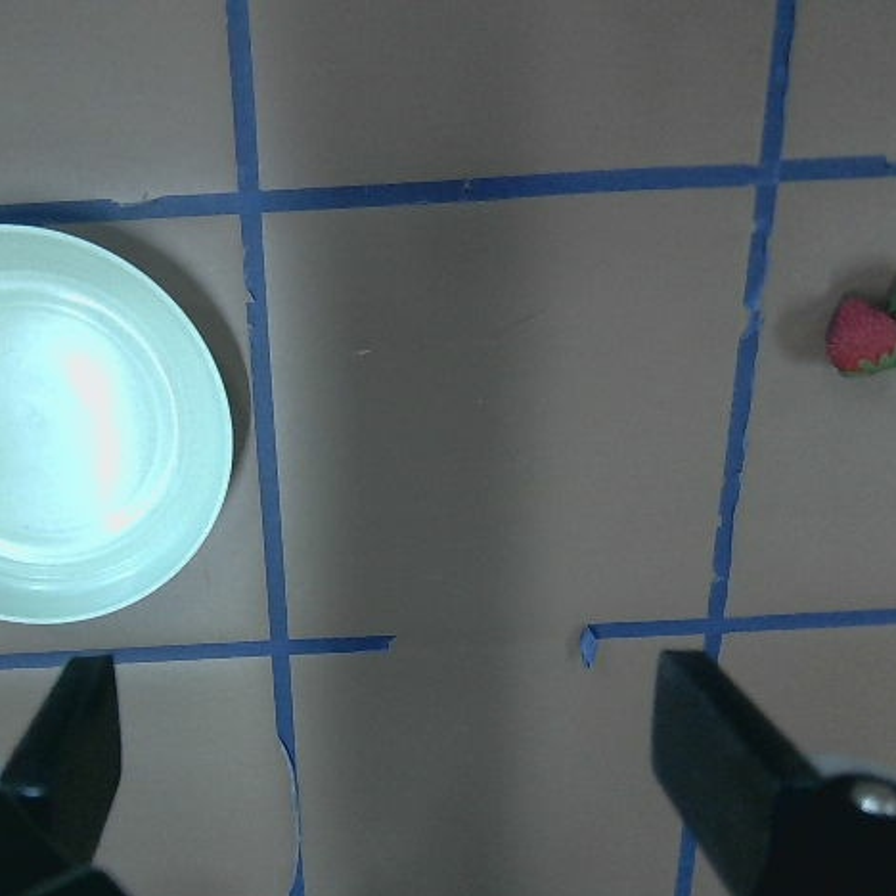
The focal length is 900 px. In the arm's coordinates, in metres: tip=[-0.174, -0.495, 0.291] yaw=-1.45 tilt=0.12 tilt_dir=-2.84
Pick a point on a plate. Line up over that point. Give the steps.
Plate: pixel (25, 420)
Going straight down, the gripper lands at: (342, 349)
Gap right in the picture: about -0.156 m
Gap up in the picture: about -0.030 m
Picture right, in the arm's axes = (cos(yaw), sin(yaw)) = (cos(-1.45), sin(-1.45)) = (0.121, -0.993)
Picture up, in the arm's axes = (-sin(yaw), cos(yaw)) = (0.993, 0.121)
Move = gap right * picture right + gap up * picture up = -0.156 * (0.121, -0.993) + (-0.030) * (0.993, 0.121) = (-0.049, 0.151) m
Target = tip + move = (-0.174, -0.495) + (-0.049, 0.151) = (-0.223, -0.344) m
Length of the move = sqrt((-0.049)^2 + 0.151^2) = 0.159 m
Lined up before the move (within 0.02 m)? 0.159 >= 0.02, so no
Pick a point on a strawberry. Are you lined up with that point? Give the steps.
Strawberry: pixel (864, 339)
Going straight down, the gripper lands at: (342, 349)
Gap right in the picture: about 0.239 m
Gap up in the picture: about 0.003 m
Picture right, in the arm's axes = (cos(yaw), sin(yaw)) = (cos(-1.45), sin(-1.45)) = (0.121, -0.993)
Picture up, in the arm's axes = (-sin(yaw), cos(yaw)) = (0.993, 0.121)
Move = gap right * picture right + gap up * picture up = 0.239 * (0.121, -0.993) + 0.003 * (0.993, 0.121) = (0.032, -0.237) m
Target = tip + move = (-0.174, -0.495) + (0.032, -0.237) = (-0.142, -0.732) m
Length of the move = sqrt(0.032^2 + (-0.237)^2) = 0.239 m
Lined up (within 0.02 m)? 0.239 >= 0.02, so no
